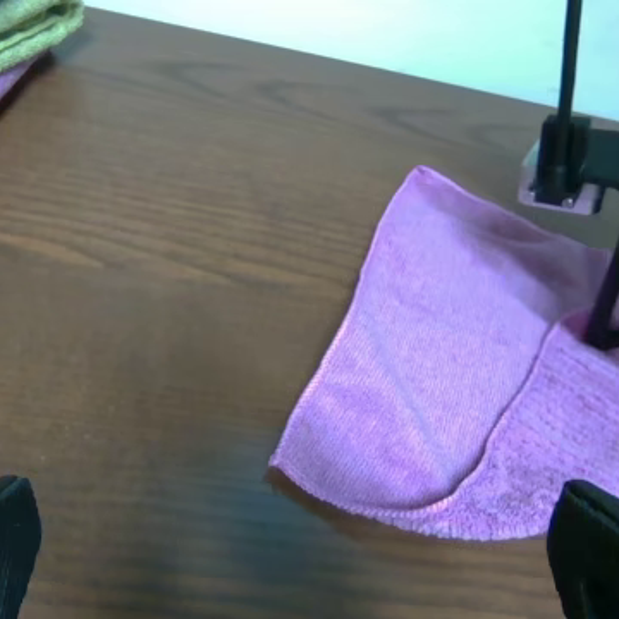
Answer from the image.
### how much left or right till im lined up with the lime-green cloth at column 12, row 28
left 19.4 centimeters

### Need the vertical delta between the gripper's pointing axis and the lime-green cloth at column 12, row 28 in tool coordinates.
up 7.9 centimeters

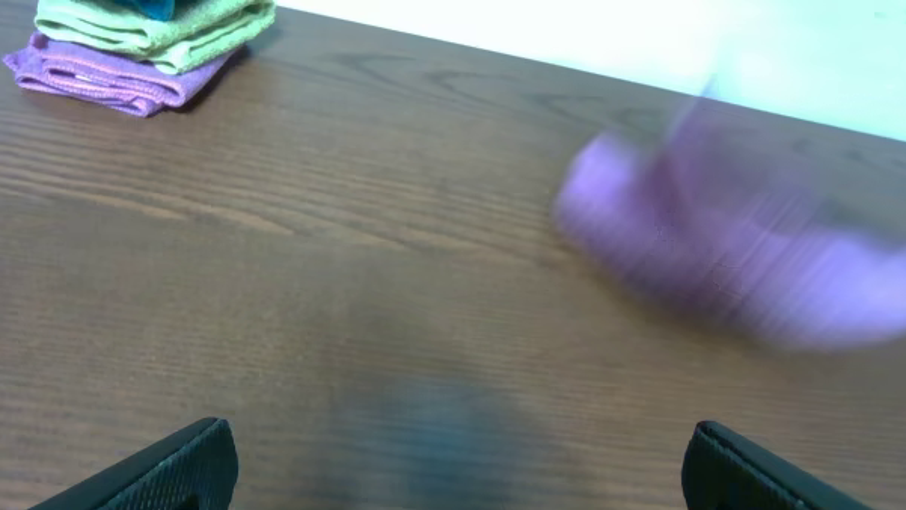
### how much left or right till im lined up with the lime-green cloth at column 213, row 24
left 19.3 centimeters

### Need the vertical delta between the gripper's pointing axis and the lime-green cloth at column 213, row 24 in tool coordinates.
up 7.9 centimeters

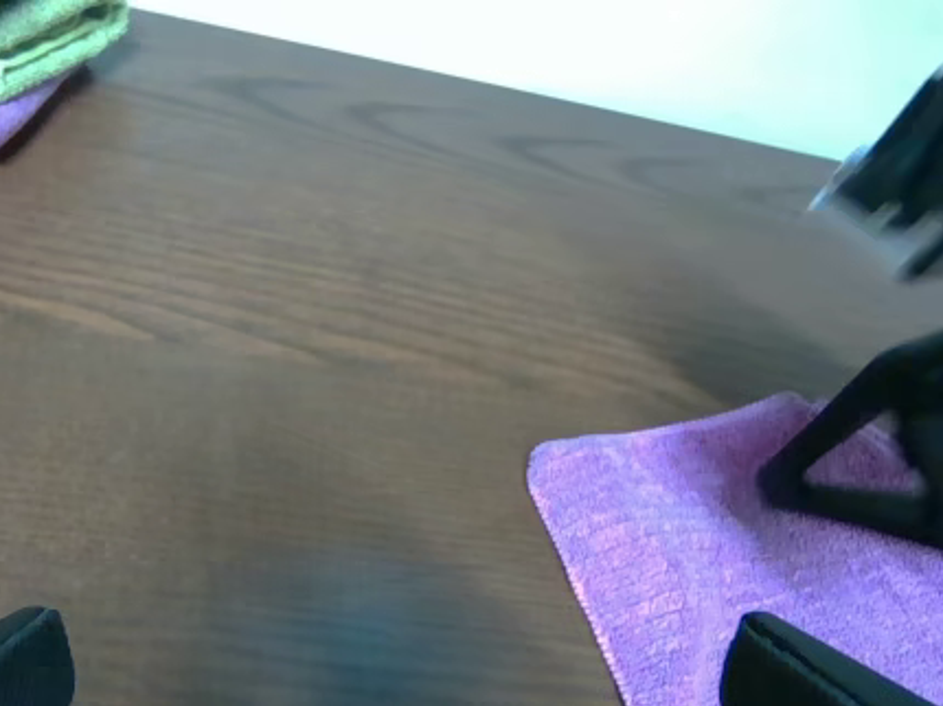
### how much left or right till im lined up with the lime-green cloth at column 38, row 36
left 19.4 centimeters

### Need the vertical delta between the gripper's pointing axis and the lime-green cloth at column 38, row 36 in tool coordinates.
up 7.9 centimeters

